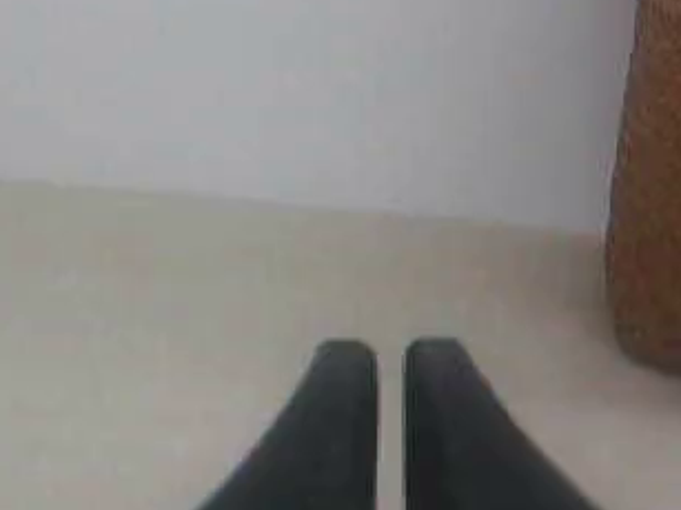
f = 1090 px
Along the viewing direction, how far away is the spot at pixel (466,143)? 67.2 cm
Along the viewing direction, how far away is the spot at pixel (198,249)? 64.2 cm
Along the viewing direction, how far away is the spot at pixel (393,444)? 9.6 cm
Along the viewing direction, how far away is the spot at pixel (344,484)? 8.1 cm
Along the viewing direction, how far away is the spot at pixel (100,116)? 67.3 cm
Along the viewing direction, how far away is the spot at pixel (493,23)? 63.1 cm
